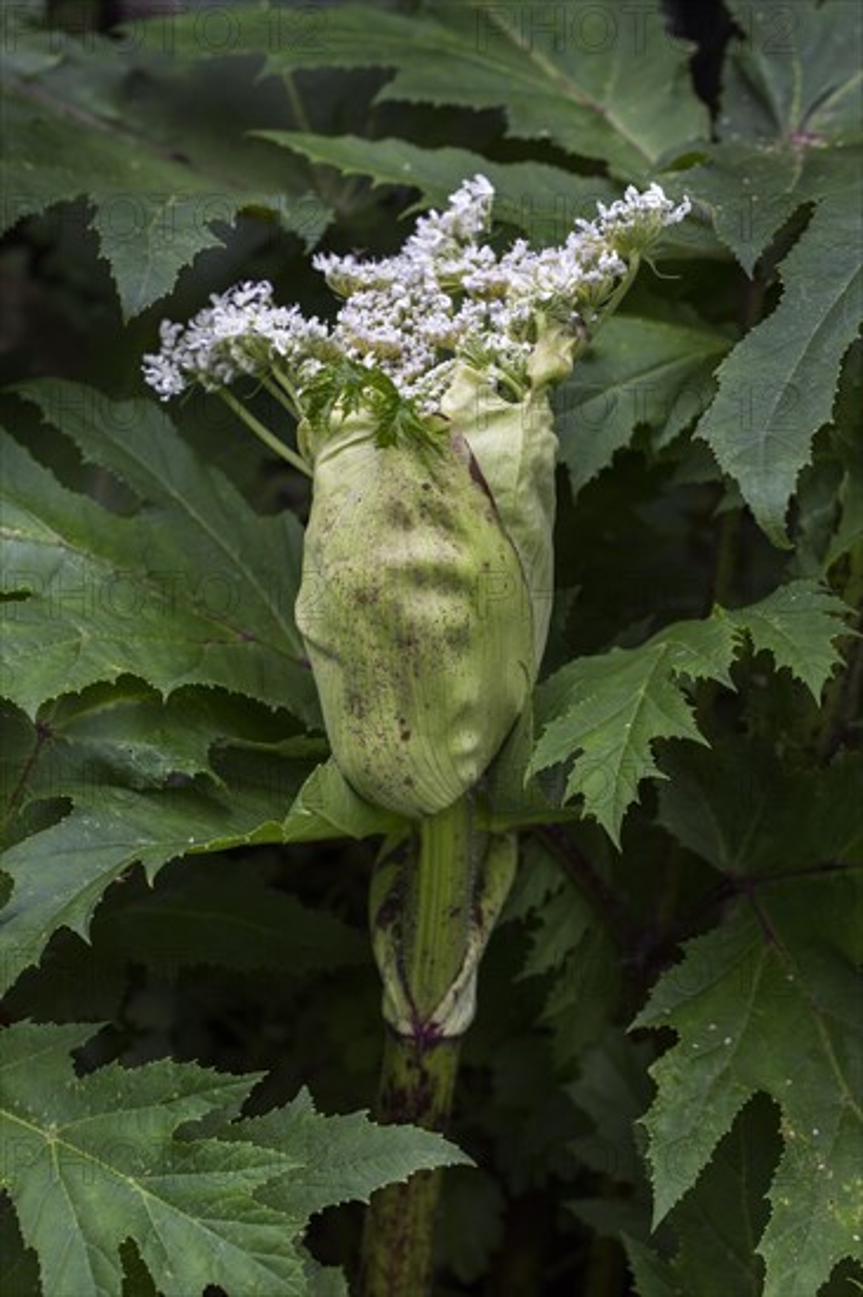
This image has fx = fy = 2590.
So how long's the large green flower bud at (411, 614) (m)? Around 0.127 metres long.
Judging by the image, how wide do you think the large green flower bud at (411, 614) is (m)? 0.072 metres
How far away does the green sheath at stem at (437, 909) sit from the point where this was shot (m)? Maybe 0.873 metres.
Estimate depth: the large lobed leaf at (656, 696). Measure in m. About 0.811 metres from the camera.
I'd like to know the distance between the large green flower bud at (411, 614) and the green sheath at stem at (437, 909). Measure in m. About 0.116 metres apart.
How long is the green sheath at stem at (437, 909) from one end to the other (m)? 0.078 metres, roughly.
